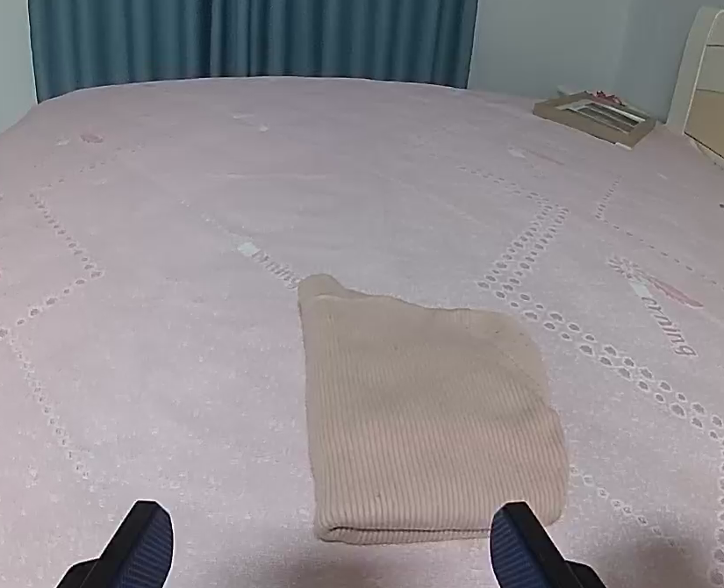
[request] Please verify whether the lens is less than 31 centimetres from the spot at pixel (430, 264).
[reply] no
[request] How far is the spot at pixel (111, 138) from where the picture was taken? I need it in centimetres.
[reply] 112.9
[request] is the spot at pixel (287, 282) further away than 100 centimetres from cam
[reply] no
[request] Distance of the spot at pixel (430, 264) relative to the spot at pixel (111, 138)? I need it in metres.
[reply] 0.846
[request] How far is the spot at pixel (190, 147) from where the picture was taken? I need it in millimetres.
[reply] 1068
